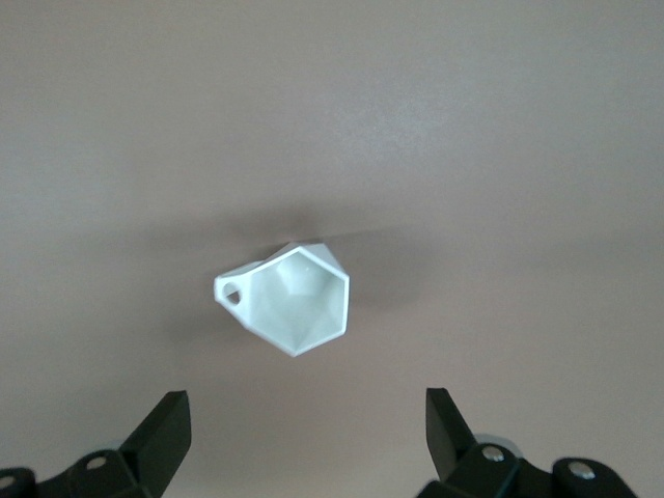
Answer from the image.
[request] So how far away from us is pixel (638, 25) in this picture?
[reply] about 34.5 centimeters
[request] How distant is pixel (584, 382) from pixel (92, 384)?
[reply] about 51.5 centimeters
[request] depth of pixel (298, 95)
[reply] about 36.1 centimeters
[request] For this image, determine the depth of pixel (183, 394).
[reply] about 14.3 centimeters
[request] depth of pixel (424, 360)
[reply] about 41.0 centimeters
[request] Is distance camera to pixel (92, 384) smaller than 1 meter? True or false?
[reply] true
